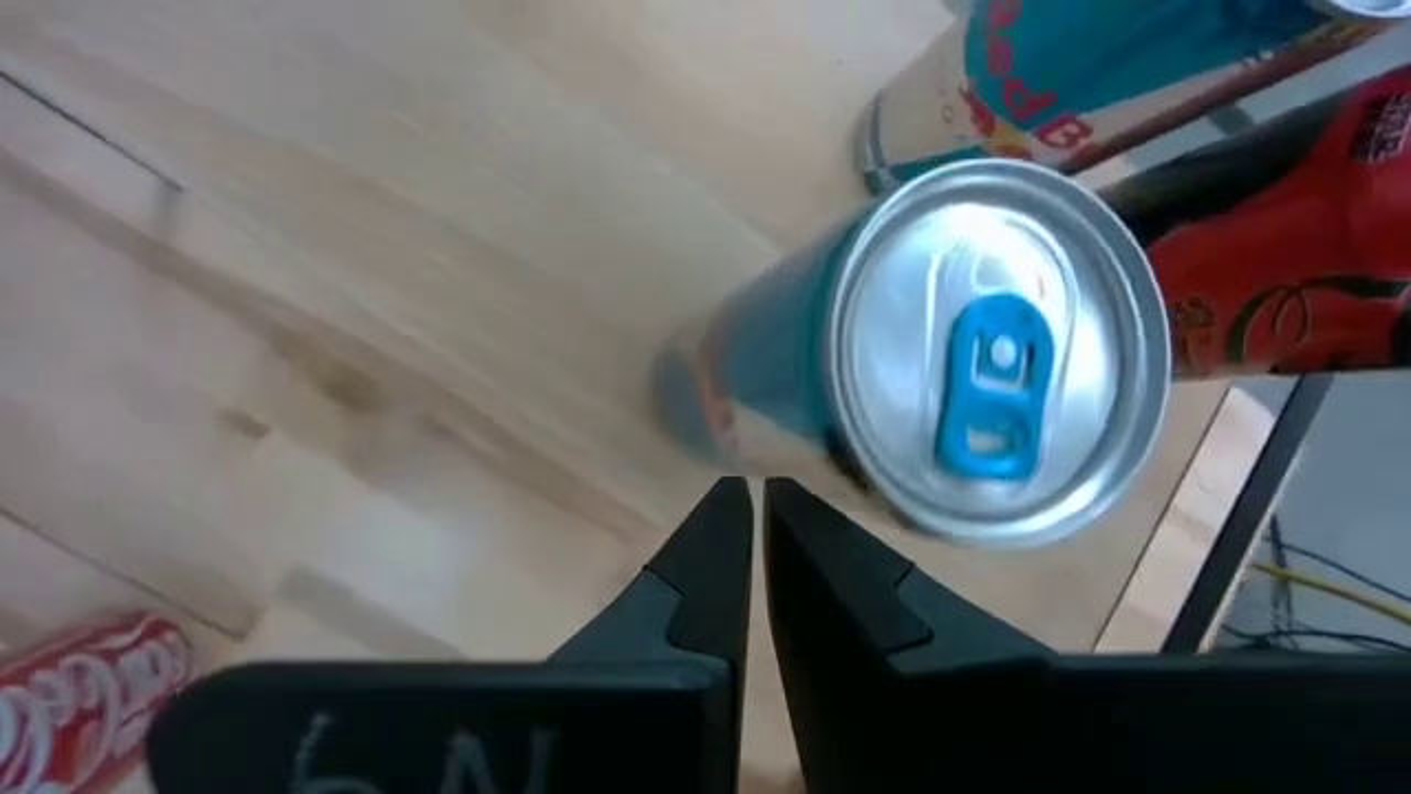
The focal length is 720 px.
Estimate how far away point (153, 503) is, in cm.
31.6
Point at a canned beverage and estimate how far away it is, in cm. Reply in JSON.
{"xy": [938, 356], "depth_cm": 9.4}
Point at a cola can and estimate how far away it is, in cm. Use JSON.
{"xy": [1266, 219], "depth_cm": 15.7}
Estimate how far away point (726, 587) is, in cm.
7.0
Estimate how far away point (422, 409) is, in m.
0.34
